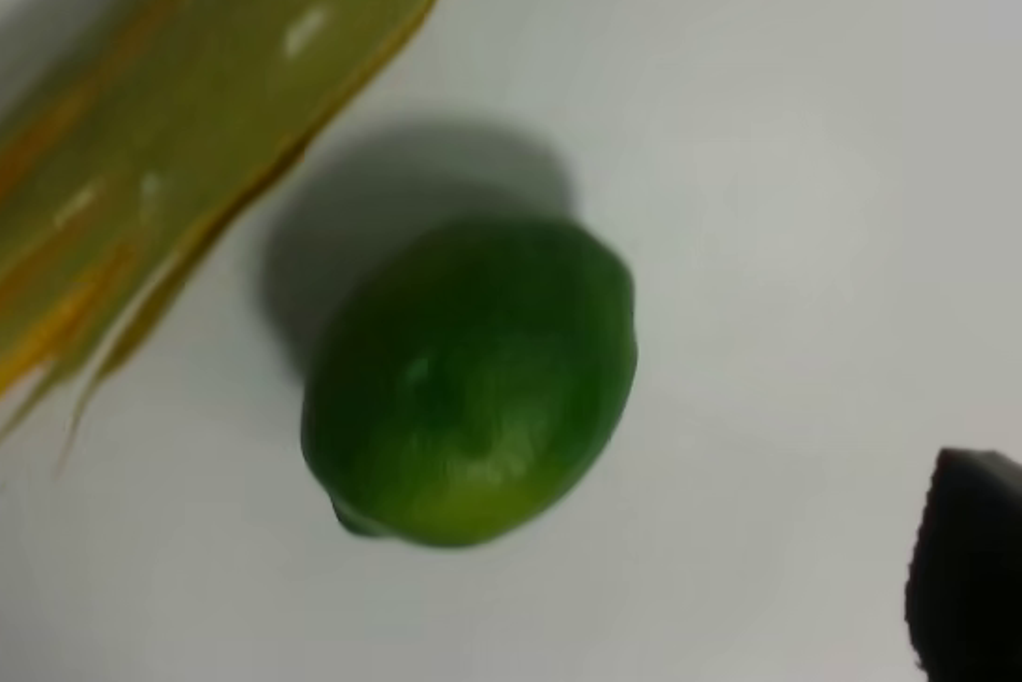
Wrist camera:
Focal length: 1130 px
What distance separates the corn at x=165, y=161 from the lime at x=471, y=382?
=> A straight line from the corn to the lime would be 7.4 centimeters long.
What's the minimum gripper opening that fits around the lime?
=> The width of the lime is 7.0 centimeters.
Estimate how far from the lens the lime is.
=> Measured from the camera, the lime is 22.4 centimeters away.
Depth estimate for the corn, please.
=> From where the picture was taken, the corn is about 22.1 centimeters away.
